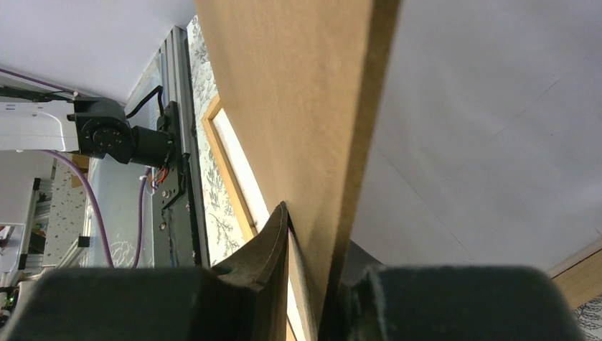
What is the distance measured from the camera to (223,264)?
0.261 ft

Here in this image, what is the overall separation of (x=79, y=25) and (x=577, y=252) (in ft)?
2.75

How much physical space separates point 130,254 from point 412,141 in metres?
0.57

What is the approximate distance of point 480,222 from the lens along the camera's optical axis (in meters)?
0.20

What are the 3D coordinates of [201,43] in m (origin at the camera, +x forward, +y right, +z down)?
(0.561, -0.179, -0.229)

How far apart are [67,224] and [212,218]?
2.05m

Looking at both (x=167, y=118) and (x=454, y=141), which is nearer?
(x=454, y=141)

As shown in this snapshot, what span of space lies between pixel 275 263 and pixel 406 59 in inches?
9.42

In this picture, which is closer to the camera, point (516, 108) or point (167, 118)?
point (516, 108)

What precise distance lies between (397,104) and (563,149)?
0.12 meters

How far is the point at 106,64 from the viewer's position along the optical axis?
725 millimetres

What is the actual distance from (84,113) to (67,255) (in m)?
0.63

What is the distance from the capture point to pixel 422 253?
0.22 meters

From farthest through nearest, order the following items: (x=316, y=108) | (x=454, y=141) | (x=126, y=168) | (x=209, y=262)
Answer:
(x=126, y=168), (x=209, y=262), (x=454, y=141), (x=316, y=108)

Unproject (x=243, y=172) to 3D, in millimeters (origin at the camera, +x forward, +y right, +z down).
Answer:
(386, -71, 3)

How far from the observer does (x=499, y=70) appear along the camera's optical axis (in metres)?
0.21

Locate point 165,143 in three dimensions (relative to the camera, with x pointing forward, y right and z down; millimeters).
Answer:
(524, -228, -45)

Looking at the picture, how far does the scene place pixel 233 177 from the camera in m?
0.39

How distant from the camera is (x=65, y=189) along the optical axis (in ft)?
6.63

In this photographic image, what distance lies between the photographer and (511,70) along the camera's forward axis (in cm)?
20.6

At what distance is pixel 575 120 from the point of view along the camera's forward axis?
0.18m

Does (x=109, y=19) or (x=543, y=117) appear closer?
(x=543, y=117)

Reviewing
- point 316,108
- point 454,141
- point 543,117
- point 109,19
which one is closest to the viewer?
point 316,108
